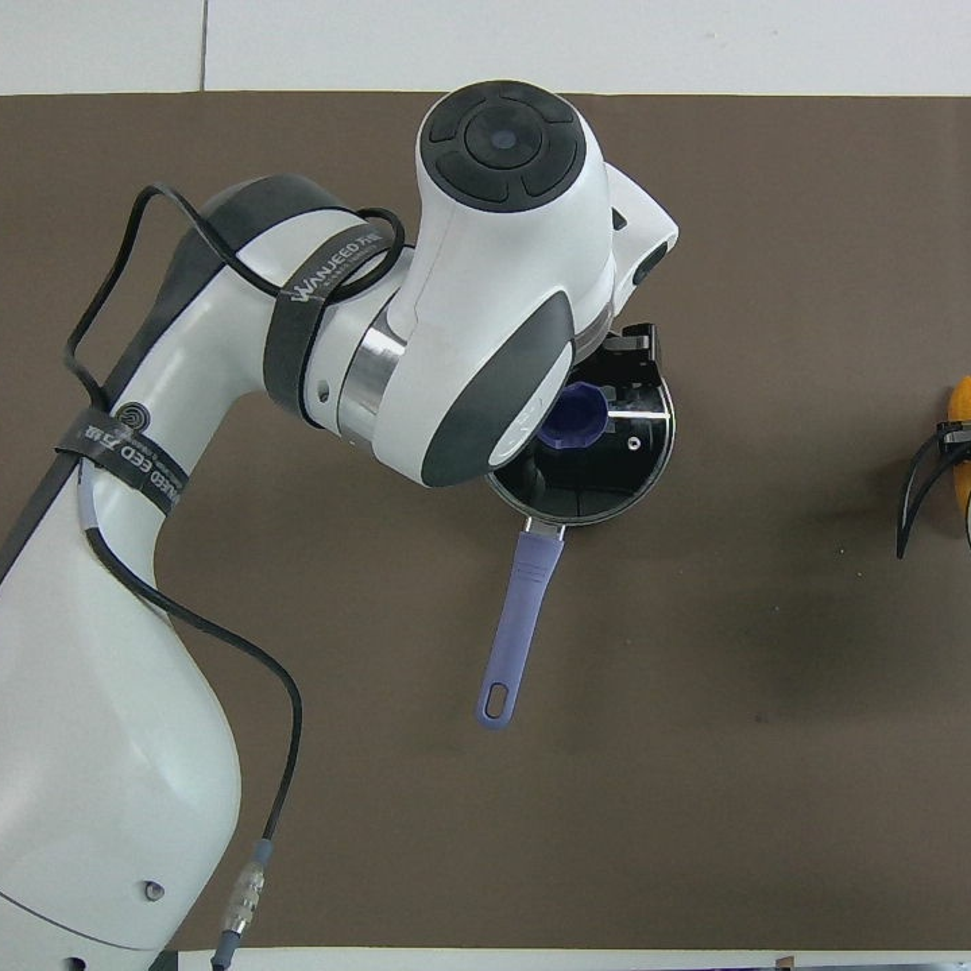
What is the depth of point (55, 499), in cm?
38.2
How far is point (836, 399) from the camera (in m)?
0.868
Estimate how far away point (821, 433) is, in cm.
85.9
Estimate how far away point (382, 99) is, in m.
0.893
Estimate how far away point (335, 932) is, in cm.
81.4
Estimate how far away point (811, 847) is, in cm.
82.0
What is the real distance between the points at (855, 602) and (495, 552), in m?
0.334
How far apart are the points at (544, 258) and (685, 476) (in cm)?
47.9
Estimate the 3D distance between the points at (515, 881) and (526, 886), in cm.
1.1
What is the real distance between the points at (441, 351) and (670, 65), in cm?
64.4
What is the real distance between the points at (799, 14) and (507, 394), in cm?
70.7
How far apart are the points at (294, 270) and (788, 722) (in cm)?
61.6
